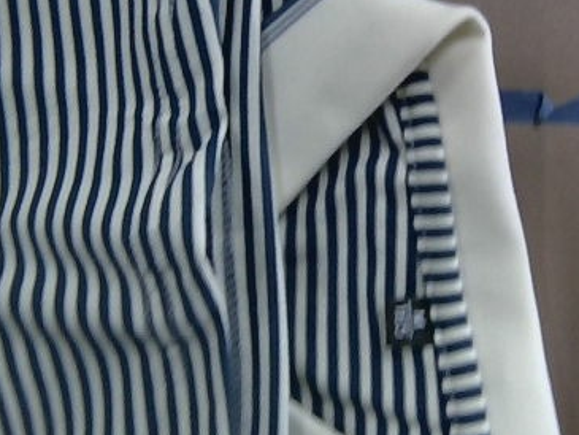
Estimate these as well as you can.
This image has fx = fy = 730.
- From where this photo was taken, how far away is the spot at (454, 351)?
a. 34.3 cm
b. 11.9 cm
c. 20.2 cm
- c. 20.2 cm
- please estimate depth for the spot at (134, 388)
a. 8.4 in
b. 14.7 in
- a. 8.4 in
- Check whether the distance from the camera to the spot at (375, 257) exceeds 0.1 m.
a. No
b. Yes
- b. Yes
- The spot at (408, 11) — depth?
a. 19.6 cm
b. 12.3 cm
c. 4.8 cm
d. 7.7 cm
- a. 19.6 cm
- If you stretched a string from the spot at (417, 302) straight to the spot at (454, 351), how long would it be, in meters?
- 0.017 m
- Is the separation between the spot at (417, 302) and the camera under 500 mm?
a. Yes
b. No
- a. Yes
